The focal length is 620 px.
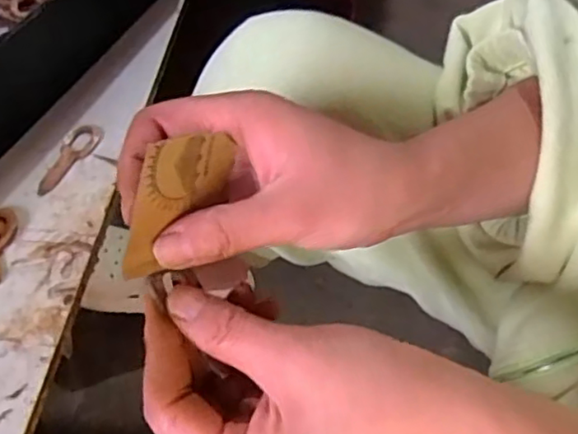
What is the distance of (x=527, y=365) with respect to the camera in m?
0.394

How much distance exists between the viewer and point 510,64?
1.241ft

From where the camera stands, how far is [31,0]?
16.89 inches

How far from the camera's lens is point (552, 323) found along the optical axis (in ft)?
1.259

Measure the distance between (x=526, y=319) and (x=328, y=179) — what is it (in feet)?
0.710

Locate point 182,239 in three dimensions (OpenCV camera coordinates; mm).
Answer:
(-42, 9, 246)

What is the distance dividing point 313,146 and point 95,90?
0.218 meters

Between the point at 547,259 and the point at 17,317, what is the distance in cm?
28.2

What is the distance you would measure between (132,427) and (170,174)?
1.828 feet

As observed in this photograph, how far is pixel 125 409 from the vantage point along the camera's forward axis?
2.373ft

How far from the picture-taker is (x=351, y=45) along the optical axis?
14.76 inches

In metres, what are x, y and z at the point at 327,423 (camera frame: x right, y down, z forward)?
(0.013, 0.072, 0.214)

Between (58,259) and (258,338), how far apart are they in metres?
0.158

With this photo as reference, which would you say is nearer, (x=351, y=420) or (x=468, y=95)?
(x=351, y=420)

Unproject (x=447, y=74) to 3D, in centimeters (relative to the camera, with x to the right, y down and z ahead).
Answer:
(9.8, -8.8, 38.1)

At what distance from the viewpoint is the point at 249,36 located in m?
0.370

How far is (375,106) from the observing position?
36.6 centimetres

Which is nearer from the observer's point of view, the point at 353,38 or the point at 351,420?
the point at 351,420

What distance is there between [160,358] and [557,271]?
224 mm

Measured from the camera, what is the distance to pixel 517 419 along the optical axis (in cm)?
23.1
